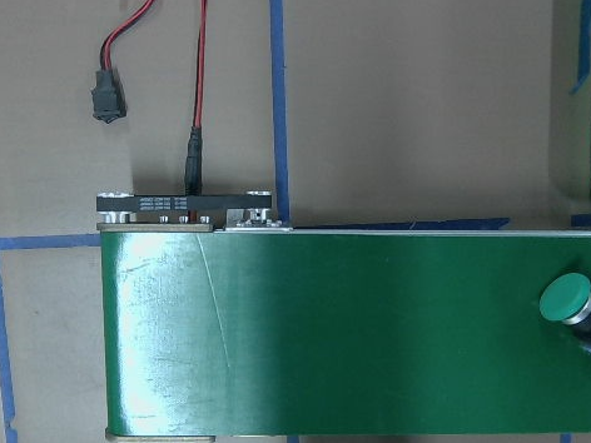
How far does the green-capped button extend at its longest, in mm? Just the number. 39
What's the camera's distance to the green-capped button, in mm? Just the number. 410
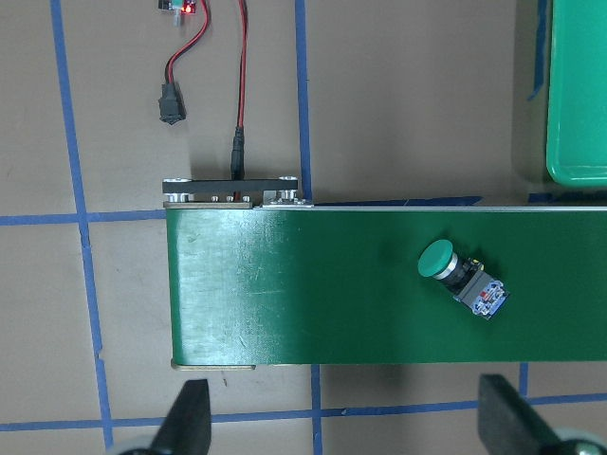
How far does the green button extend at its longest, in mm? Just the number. 39
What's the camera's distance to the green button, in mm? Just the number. 399
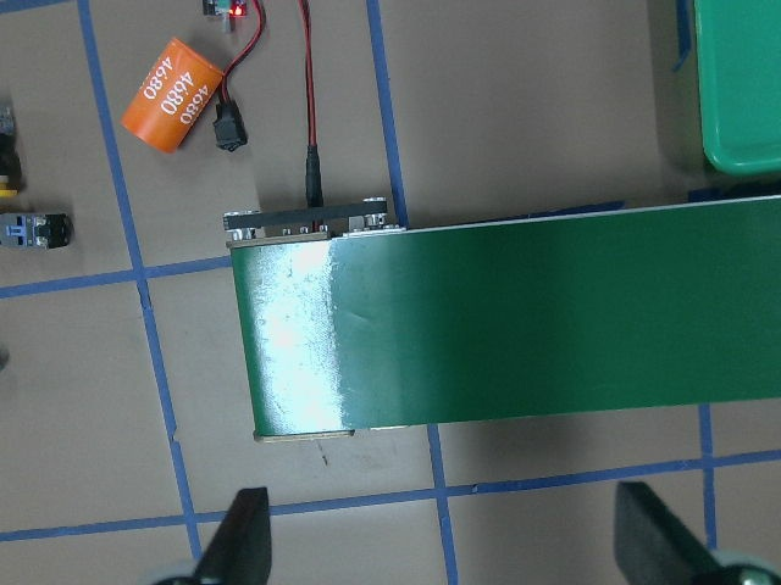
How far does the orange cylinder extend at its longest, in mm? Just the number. 80
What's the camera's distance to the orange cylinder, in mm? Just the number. 437
